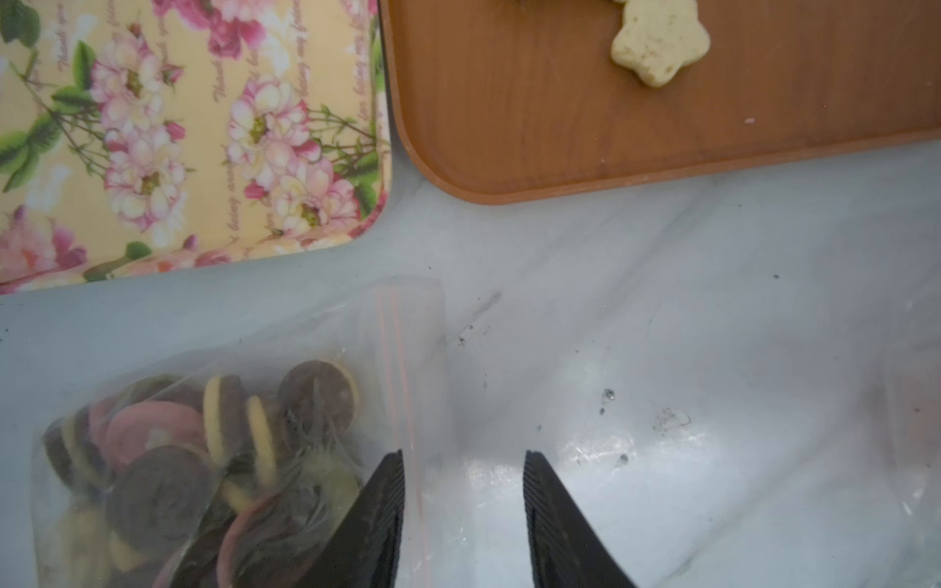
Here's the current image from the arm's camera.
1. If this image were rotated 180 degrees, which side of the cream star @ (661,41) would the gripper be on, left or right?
Right
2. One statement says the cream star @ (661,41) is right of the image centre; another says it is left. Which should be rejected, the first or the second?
The second
